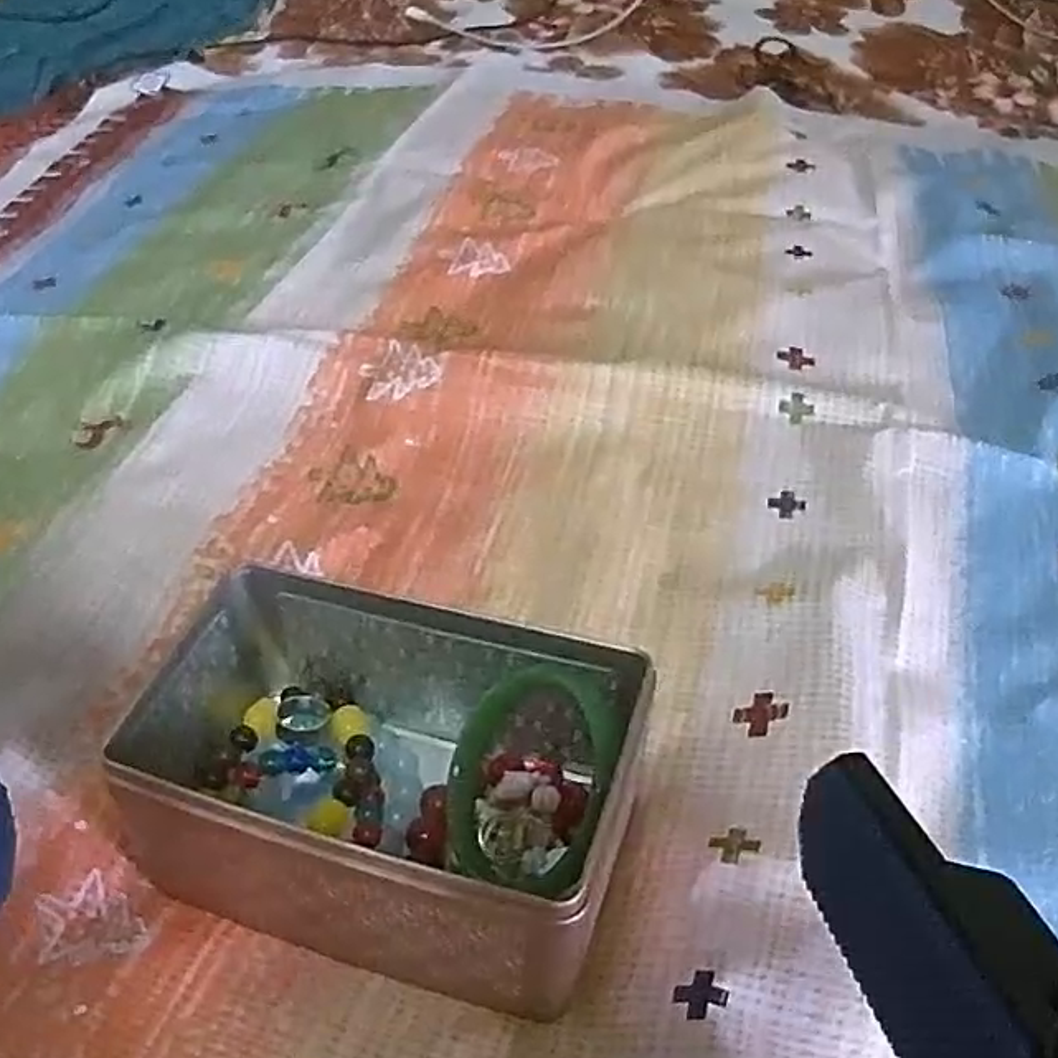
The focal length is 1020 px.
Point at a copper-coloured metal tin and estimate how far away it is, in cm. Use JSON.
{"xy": [321, 885], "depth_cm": 25.7}
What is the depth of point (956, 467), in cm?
41.3
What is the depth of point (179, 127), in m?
0.803
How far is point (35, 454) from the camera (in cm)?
48.2
